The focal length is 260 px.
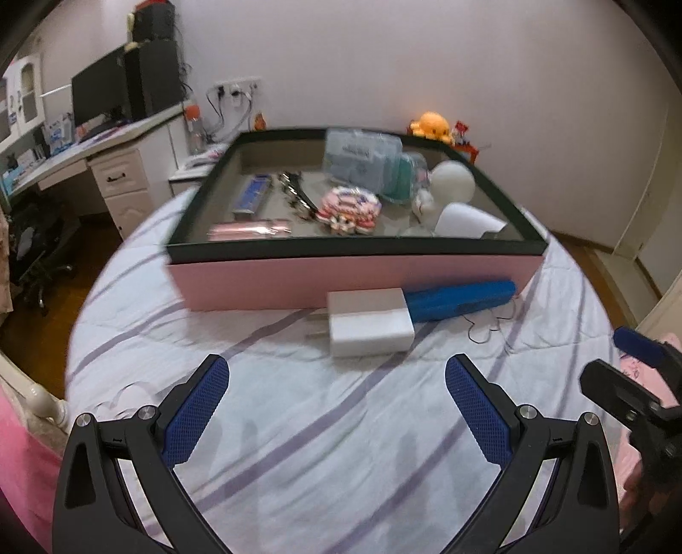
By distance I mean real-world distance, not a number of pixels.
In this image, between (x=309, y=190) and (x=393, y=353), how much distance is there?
204mm

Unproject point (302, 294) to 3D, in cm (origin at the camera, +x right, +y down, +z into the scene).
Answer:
(-2.1, 0.9, 16.7)

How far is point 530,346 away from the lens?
15.9cm

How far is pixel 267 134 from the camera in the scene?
0.29m

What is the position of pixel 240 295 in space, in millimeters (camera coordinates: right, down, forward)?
(-61, 9, 162)

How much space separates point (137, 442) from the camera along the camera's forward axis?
46 mm

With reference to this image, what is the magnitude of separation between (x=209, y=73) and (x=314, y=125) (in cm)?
63.5

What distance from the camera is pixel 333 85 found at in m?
0.99

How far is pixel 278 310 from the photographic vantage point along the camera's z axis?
0.17 m

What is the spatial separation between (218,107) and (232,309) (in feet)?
4.40

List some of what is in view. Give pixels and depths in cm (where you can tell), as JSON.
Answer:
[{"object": "white charger plug", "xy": [369, 322], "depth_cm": 15.3}, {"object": "monitor", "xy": [98, 94]}, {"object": "blue case", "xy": [460, 301], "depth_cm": 16.8}, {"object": "thin black cord", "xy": [490, 329]}]

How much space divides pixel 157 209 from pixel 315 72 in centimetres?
94.0

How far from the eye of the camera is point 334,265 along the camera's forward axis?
0.500 feet

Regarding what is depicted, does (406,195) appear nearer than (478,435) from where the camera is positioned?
No

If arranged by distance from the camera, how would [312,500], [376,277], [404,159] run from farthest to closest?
[404,159] > [376,277] > [312,500]

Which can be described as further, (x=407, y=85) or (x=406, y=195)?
(x=407, y=85)

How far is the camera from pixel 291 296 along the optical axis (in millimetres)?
168

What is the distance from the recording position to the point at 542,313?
0.18 meters
